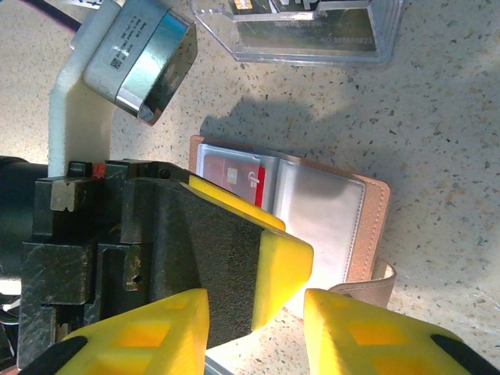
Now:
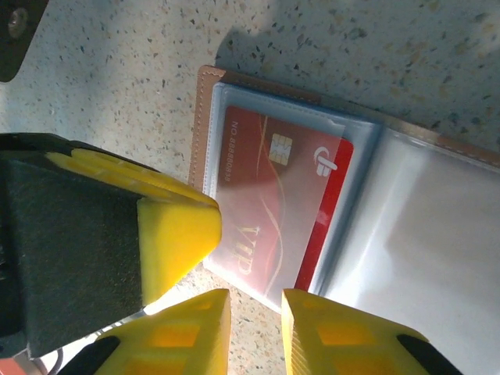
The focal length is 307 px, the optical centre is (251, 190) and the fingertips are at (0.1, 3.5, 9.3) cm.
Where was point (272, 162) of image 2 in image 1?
[228, 183]
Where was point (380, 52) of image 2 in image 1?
[276, 123]
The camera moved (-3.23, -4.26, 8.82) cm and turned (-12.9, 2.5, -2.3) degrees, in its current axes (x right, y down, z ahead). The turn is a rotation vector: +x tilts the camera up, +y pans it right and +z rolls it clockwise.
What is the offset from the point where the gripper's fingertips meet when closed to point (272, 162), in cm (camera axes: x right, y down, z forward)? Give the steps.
Same point in image 1: (228, 183)
Lens distortion: small
Corrected for the turn = (228, 183) rotated by (12.9, -2.5, 2.3) degrees = (215, 111)
Parallax in x = 215 - 272 = -57 px
Pixels from centre = 215 - 251 = -36 px
Depth = (focal length * move right - pixels from centre * move ahead) / parallax = (307 * (-3.23) - (-36) * 8.82) / (-57) = (-991.61 - (-317.52)) / (-57) = -674.09 / (-57) = 11.8 cm
Right of the camera = (x - centre x) * depth / focal length = (272 - 251) * 11.8 / 307 = 0.8 cm
Down from the camera = (y - centre y) * depth / focal length = (162 - 190) * 11.8 / 307 = -1.1 cm
From the fingertips = (right, down, depth) - fingertips = (0.8, -1.1, 11.8) - (0.1, 3.5, 9.3) = (0.7, -4.6, 2.5) cm
Between the fingers? no
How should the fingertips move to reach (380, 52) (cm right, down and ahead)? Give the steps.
Same point in image 1: (276, 123)
Lens distortion: small
Corrected for the turn = (276, 123) rotated by (12.9, -2.5, 2.3) degrees = (268, 47)
Parallax in x = 268 - 380 = -112 px
Pixels from centre = 268 - 251 = 17 px
Depth = (focal length * move right - pixels from centre * move ahead) / parallax = (307 * (-3.23) - 17 * 8.82) / (-112) = (-991.61 - 149.94) / (-112) = -1141.55 / (-112) = 10.2 cm
Right of the camera = (x - centre x) * depth / focal length = (380 - 251) * 10.2 / 307 = 4.3 cm
Down from the camera = (y - centre y) * depth / focal length = (52 - 190) * 10.2 / 307 = -4.6 cm
From the fingertips = (right, down, depth) - fingertips = (4.3, -4.6, 10.2) - (0.1, 3.5, 9.3) = (4.2, -8.1, 0.9) cm
Between the fingers? no
